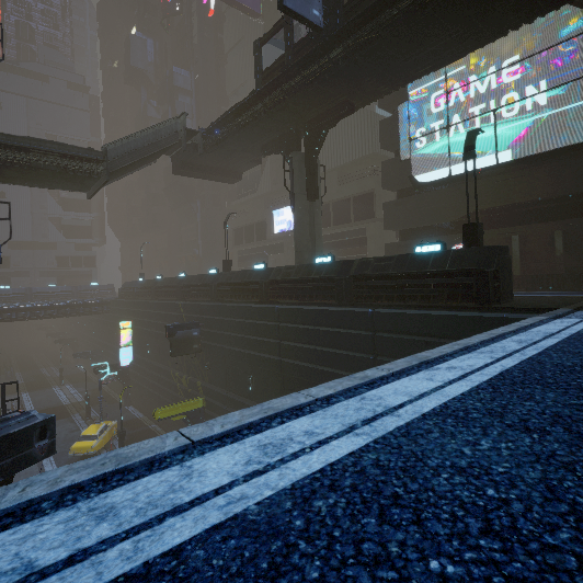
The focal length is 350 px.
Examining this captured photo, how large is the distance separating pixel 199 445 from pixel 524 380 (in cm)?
324

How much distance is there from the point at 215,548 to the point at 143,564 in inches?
11.4

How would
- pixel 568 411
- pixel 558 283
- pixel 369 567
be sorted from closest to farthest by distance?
pixel 369 567
pixel 568 411
pixel 558 283

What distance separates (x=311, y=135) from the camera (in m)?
21.2

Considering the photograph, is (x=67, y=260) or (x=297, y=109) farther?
(x=67, y=260)

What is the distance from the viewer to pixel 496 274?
1196 centimetres

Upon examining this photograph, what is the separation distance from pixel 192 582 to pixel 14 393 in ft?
191

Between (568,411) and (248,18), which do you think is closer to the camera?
(568,411)

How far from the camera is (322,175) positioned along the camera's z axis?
3606 cm

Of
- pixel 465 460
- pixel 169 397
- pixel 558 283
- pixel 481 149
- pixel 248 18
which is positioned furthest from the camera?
pixel 248 18

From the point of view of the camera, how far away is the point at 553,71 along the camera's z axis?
59.0ft

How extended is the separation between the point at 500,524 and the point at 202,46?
67.6 meters

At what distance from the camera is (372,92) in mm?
18847

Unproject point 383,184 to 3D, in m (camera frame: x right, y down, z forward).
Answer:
(6.65, -7.88, 25.87)

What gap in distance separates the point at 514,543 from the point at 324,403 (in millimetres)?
1867

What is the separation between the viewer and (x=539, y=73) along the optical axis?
60.4ft

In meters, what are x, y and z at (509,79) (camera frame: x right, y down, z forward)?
(11.81, -11.60, 19.40)

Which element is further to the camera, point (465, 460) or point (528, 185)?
point (528, 185)

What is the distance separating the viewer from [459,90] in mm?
21281

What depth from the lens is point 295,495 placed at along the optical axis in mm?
1869

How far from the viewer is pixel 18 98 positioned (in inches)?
2691

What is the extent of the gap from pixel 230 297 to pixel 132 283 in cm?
2198

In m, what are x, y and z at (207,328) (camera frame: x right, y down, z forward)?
(-6.13, 2.63, 25.22)
